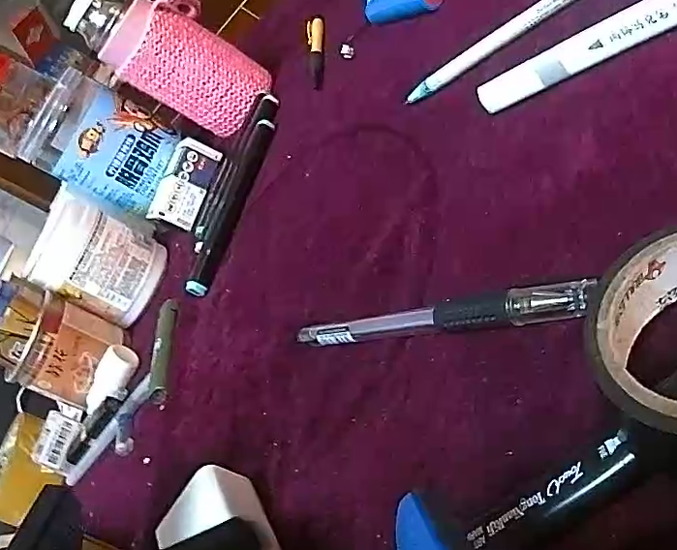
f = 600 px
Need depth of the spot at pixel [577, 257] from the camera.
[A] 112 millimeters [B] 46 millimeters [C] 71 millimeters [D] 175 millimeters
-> [D]
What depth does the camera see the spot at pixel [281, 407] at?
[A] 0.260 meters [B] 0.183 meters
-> [A]
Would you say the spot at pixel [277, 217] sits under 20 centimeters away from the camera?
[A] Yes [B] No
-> [B]
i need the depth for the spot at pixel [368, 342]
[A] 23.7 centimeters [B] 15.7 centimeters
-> [A]
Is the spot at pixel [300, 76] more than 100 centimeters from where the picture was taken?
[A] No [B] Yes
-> [A]
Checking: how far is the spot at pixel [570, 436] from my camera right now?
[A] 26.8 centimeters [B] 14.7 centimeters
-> [B]
